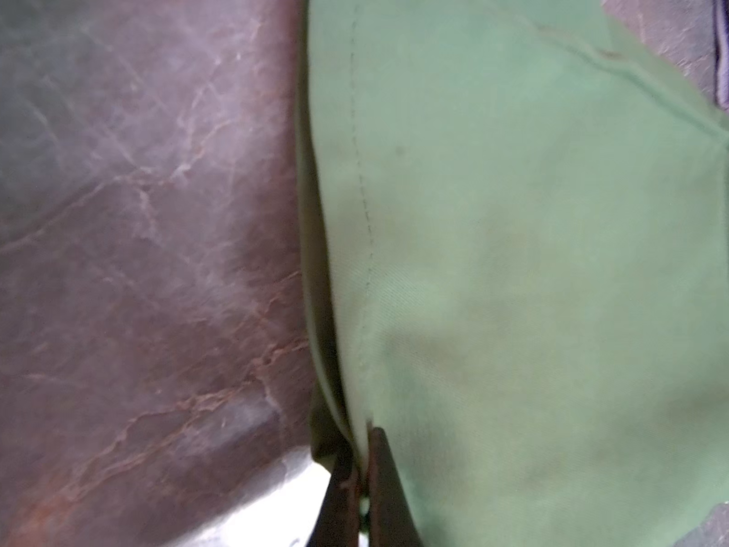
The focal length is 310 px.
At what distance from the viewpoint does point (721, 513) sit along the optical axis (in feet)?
0.654

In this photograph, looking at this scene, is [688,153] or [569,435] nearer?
[569,435]

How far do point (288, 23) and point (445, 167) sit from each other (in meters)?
0.069

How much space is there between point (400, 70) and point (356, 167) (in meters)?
0.034

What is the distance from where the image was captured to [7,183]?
77 mm

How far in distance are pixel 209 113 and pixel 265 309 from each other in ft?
0.196

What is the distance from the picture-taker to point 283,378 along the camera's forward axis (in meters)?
0.103

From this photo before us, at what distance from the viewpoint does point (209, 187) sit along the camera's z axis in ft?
0.309

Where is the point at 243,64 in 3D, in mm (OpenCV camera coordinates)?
(-38, -62, 97)

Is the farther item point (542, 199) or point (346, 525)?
point (542, 199)

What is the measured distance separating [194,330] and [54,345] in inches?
1.30

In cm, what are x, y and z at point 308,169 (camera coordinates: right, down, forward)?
(-1.9, -3.3, 10.4)

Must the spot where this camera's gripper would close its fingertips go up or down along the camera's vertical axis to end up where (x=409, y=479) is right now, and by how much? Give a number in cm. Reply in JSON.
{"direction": "down", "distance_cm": 1.9}

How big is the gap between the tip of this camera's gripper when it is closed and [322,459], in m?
0.021

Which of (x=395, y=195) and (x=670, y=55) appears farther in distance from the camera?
(x=670, y=55)

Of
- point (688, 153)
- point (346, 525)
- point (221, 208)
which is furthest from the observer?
point (688, 153)

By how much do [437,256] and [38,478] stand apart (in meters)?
0.127

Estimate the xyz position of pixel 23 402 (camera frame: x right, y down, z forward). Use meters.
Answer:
(-0.088, 0.031, 0.079)

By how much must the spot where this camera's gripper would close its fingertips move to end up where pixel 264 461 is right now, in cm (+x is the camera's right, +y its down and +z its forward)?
(-3.2, 0.8, 0.5)

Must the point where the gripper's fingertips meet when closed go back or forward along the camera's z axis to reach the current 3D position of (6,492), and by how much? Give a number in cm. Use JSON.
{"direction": "back", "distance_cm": 1.8}

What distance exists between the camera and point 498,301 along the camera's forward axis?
112 millimetres

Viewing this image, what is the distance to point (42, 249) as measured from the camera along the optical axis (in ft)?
0.262

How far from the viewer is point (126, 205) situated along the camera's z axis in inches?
3.41

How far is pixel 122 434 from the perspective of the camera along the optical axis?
8.7 centimetres

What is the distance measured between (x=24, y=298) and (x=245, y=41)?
92mm

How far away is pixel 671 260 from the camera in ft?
0.506

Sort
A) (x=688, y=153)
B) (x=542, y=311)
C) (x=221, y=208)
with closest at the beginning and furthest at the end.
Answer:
(x=221, y=208)
(x=542, y=311)
(x=688, y=153)
